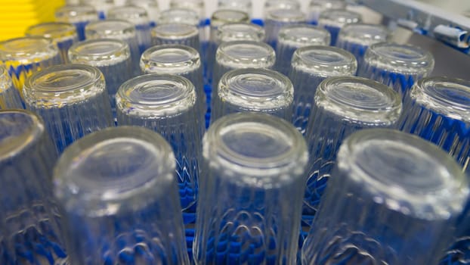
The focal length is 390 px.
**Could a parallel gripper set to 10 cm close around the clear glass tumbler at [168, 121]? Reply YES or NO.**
YES.

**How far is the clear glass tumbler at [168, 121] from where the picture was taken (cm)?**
Approx. 27.2 cm.

